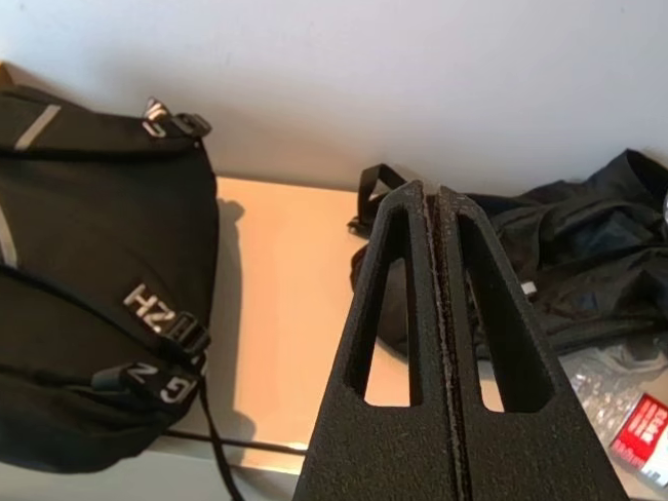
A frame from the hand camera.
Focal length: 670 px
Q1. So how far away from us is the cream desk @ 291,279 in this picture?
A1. about 30 in

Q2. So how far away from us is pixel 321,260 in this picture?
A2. about 30 in

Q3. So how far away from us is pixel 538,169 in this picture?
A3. about 30 in

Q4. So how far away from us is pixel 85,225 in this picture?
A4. about 21 in

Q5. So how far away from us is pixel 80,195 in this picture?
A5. about 22 in

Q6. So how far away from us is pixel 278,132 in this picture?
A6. about 31 in

